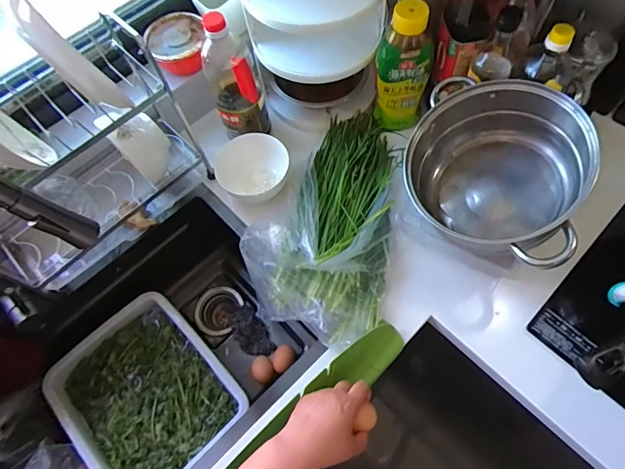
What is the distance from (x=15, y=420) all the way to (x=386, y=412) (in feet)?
5.854

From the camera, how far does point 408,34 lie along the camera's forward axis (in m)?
0.634

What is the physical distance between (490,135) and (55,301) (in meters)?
0.761

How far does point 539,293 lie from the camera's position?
2.134 ft

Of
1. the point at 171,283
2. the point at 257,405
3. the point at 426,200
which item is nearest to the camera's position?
the point at 257,405

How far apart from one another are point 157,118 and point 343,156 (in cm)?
34.4

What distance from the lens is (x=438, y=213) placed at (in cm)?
70.6

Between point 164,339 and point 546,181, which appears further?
point 164,339

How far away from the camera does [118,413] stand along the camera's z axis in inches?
28.78

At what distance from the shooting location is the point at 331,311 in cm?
63.8

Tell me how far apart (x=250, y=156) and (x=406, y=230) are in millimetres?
309

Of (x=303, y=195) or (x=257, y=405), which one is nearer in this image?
(x=257, y=405)

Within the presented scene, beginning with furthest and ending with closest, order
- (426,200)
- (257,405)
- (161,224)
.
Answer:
(161,224) > (426,200) > (257,405)

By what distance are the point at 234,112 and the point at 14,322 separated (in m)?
0.467

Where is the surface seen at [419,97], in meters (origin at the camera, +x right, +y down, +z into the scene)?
(0.193, -0.248, 0.741)

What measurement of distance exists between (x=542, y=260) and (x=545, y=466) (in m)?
0.960

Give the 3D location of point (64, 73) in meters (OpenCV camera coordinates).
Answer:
(-0.335, -0.219, 0.577)

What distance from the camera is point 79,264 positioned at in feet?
2.261

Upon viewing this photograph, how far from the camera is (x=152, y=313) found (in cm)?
80.1

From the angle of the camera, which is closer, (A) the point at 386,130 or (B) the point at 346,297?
(B) the point at 346,297

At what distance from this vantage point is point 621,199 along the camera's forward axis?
0.707m

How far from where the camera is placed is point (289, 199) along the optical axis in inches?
28.39

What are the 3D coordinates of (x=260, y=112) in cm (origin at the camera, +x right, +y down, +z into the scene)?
(-9.4, -22.4, 76.5)
